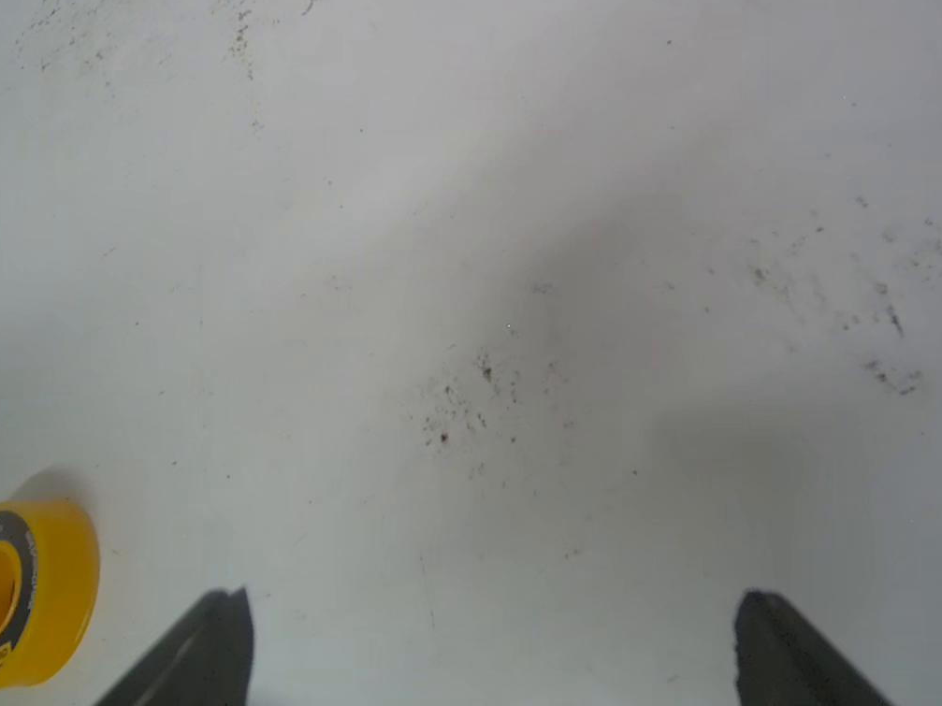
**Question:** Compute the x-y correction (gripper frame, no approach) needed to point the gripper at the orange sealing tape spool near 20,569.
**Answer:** left: 15.2 cm and down: 8.7 cm

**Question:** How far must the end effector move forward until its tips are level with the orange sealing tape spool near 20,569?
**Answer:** 8.0 cm

